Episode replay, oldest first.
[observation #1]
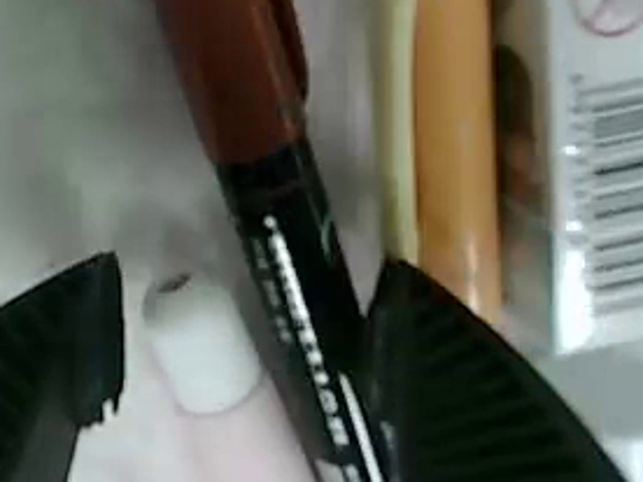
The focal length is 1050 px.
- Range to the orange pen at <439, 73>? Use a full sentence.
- The camera depth at the orange pen at <439, 73> is 12.7 centimeters.
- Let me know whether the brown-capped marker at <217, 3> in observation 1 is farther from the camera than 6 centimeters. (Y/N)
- Y
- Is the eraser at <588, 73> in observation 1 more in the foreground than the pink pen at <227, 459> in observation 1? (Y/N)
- Y
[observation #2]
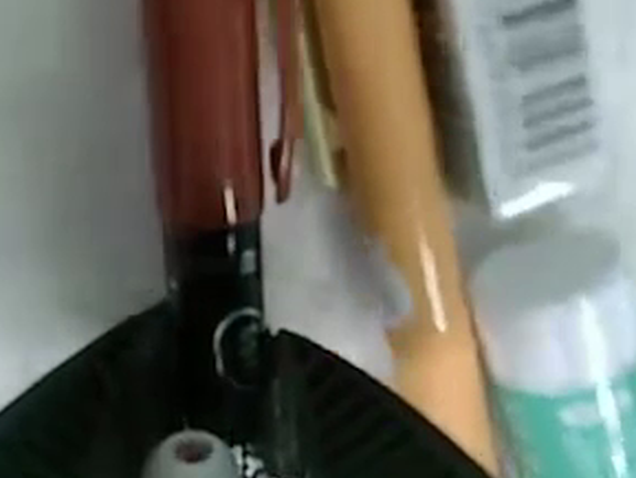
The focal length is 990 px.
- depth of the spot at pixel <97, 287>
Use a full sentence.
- The camera is separated from the spot at pixel <97, 287> by 12.0 centimeters.
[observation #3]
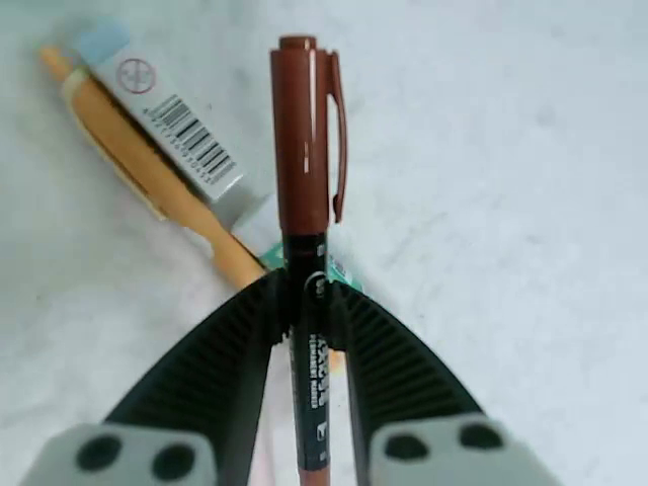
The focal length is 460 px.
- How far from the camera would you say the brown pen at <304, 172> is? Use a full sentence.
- The brown pen at <304, 172> lies at roughly 11.3 centimeters from the camera.
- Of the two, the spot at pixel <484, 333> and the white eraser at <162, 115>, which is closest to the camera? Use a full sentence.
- Of the two, the spot at pixel <484, 333> and the white eraser at <162, 115>, the one nearest the camera is the white eraser at <162, 115>.
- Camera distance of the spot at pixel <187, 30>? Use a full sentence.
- The range from the camera to the spot at pixel <187, 30> is 15.9 centimeters.
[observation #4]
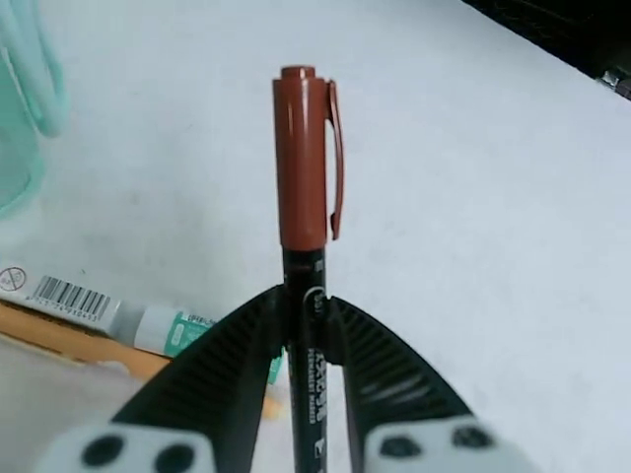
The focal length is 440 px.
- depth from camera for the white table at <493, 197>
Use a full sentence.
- The range from the camera to the white table at <493, 197> is 27.4 centimeters.
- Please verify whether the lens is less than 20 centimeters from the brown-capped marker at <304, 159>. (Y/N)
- Y
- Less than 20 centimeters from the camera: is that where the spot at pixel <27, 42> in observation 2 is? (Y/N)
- Y
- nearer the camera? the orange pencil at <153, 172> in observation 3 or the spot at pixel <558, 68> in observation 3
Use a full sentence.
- For the orange pencil at <153, 172> in observation 3 versus the spot at pixel <558, 68> in observation 3, closer to the camera is the orange pencil at <153, 172> in observation 3.
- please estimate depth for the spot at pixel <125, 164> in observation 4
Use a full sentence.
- The estimated depth of the spot at pixel <125, 164> in observation 4 from the camera is 22.4 centimeters.
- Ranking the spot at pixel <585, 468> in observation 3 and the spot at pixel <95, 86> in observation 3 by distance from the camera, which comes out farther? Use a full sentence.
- Of the spot at pixel <585, 468> in observation 3 and the spot at pixel <95, 86> in observation 3, the more remote from the camera is the spot at pixel <585, 468> in observation 3.
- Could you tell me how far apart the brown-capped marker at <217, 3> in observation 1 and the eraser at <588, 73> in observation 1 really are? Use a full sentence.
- The brown-capped marker at <217, 3> in observation 1 and the eraser at <588, 73> in observation 1 are 4.3 centimeters apart.
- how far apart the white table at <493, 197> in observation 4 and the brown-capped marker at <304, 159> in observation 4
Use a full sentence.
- The segment joining the white table at <493, 197> in observation 4 and the brown-capped marker at <304, 159> in observation 4 has a length of 20.0 centimeters.
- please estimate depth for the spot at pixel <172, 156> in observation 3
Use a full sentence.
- Measured from the camera, the spot at pixel <172, 156> in observation 3 is 15.4 centimeters away.
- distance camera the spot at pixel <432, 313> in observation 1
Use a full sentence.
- The spot at pixel <432, 313> in observation 1 has a depth from the camera of 11.7 centimeters.
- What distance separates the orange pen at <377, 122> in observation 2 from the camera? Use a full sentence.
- The camera's distance to the orange pen at <377, 122> in observation 2 comes out to 11.3 centimeters.
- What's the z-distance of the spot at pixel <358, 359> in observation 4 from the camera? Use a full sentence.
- The z-distance from the camera to the spot at pixel <358, 359> in observation 4 is 10.0 centimeters.
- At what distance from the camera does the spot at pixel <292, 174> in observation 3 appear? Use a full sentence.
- The camera depth at the spot at pixel <292, 174> in observation 3 is 11.3 centimeters.
